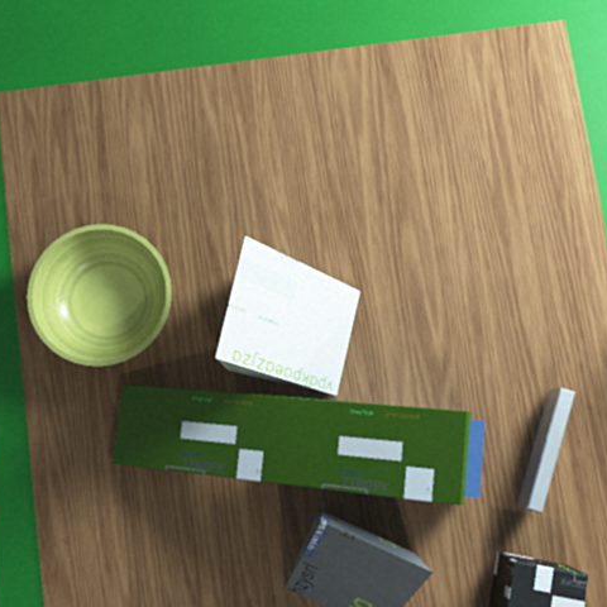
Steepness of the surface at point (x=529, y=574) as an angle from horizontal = 0°
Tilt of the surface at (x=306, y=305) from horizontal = 52°
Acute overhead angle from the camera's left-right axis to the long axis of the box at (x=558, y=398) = 72°
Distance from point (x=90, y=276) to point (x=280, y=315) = 0.133 metres
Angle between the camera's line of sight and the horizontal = 81°
